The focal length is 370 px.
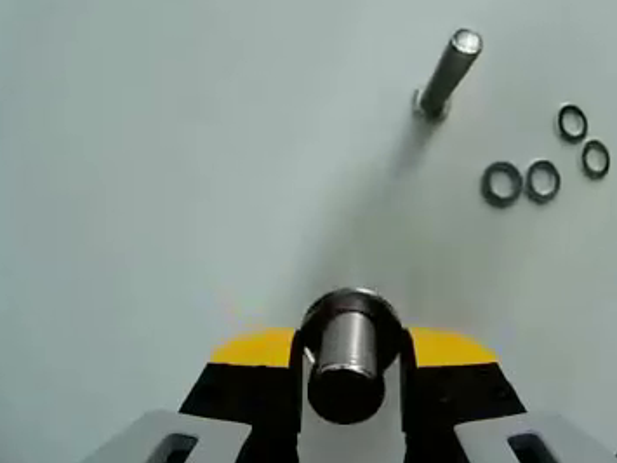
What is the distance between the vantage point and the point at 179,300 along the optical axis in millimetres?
163

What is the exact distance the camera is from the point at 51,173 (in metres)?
0.174

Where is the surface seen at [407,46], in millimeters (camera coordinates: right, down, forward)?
(43, -81, 144)

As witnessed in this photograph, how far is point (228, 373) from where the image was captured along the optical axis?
0.083 meters

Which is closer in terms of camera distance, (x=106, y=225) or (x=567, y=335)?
(x=567, y=335)

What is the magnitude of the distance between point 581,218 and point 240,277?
0.514 ft

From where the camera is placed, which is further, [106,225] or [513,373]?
[106,225]

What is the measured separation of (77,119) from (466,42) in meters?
0.195

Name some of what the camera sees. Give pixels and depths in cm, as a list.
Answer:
- white round table (200,56): 15.8 cm
- steel threaded stud (447,73): 10.1 cm
- short metal cylinder (348,359): 8.6 cm

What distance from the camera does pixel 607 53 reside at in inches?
5.03

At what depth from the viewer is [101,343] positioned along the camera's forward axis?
172 millimetres

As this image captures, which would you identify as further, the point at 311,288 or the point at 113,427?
the point at 113,427

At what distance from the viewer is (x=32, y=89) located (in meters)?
0.177

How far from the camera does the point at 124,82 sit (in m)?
0.165

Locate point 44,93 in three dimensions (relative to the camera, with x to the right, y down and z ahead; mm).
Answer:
(-168, -75, 175)

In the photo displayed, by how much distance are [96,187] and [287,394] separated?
0.493ft

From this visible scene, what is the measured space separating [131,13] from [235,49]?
0.077 metres

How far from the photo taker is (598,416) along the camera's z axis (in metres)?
0.137
